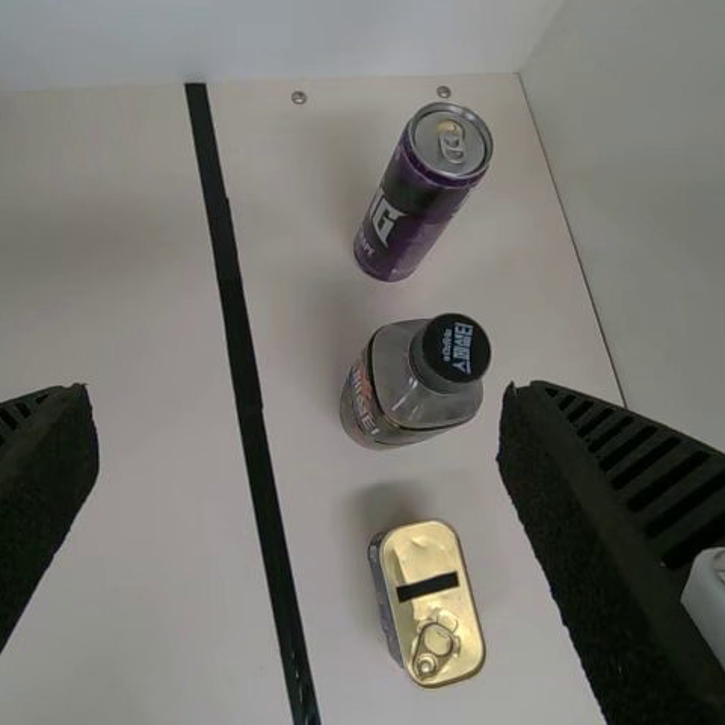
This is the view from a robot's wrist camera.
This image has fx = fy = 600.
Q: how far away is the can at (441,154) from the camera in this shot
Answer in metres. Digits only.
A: 0.356
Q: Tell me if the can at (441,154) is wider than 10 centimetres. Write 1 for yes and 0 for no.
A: 0
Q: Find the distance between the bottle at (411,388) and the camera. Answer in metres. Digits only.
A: 0.326
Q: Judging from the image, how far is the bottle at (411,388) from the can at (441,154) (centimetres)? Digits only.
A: 14.4
